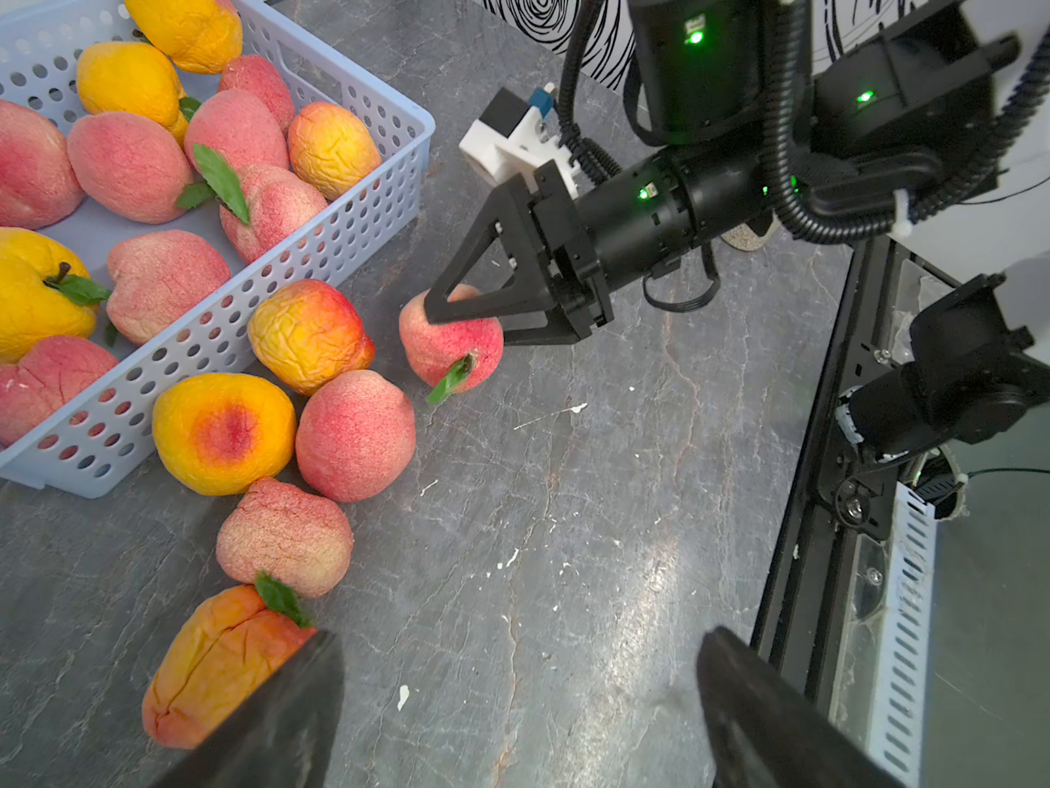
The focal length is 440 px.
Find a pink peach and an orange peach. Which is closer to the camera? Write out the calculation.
Pink peach: at (453, 343), depth ≈ 27.5 cm
Orange peach: at (215, 664), depth ≈ 20.2 cm
Depths: 20.2 < 27.5
Closer to the camera: orange peach
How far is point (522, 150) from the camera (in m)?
0.276
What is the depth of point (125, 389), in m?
0.231
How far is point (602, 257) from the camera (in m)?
0.248
